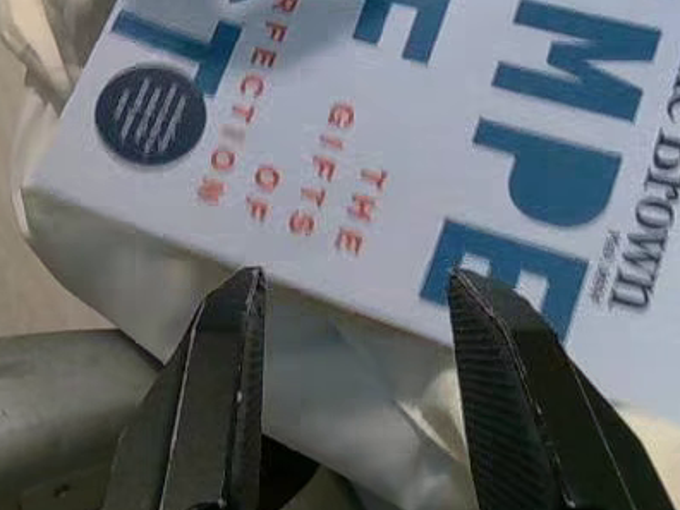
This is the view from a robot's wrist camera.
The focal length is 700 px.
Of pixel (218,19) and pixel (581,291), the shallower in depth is pixel (581,291).
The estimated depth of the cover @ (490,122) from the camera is 19.3 cm.
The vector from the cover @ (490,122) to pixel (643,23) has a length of 4.9 cm.
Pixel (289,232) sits 20.2 cm from the camera.
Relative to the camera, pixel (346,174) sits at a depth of 20.1 cm.
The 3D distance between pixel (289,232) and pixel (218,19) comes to 7.7 cm.
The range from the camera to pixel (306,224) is 20.1 cm.
